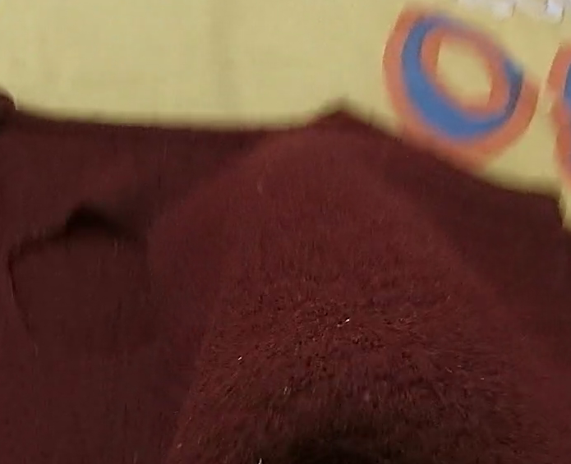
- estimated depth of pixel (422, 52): 23.7 centimeters
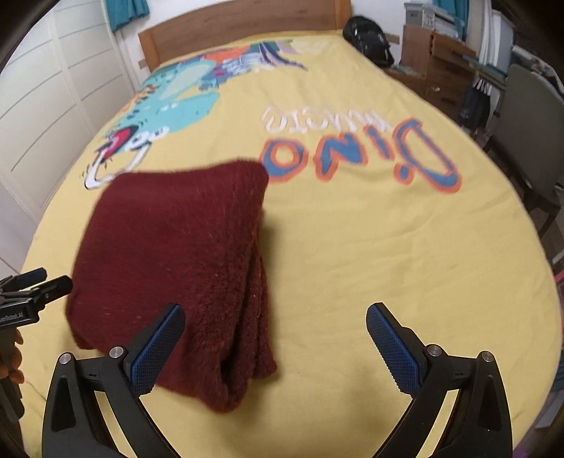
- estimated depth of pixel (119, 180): 22.9 centimeters
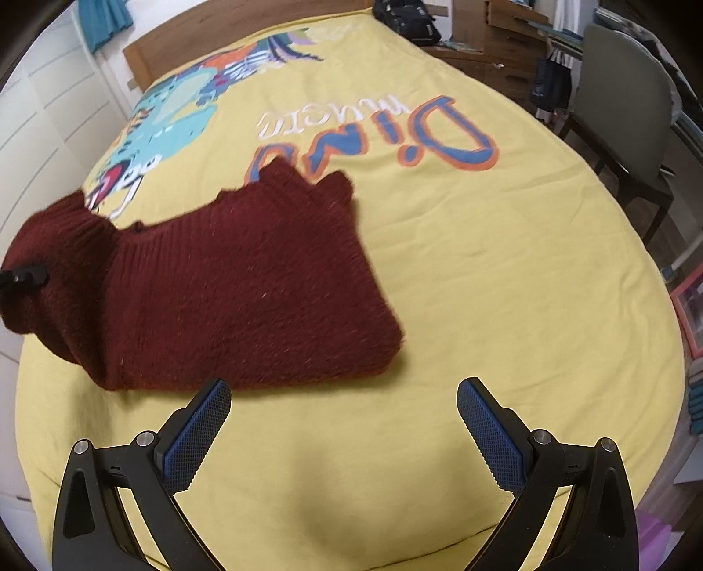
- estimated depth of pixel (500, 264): 22.0 centimeters
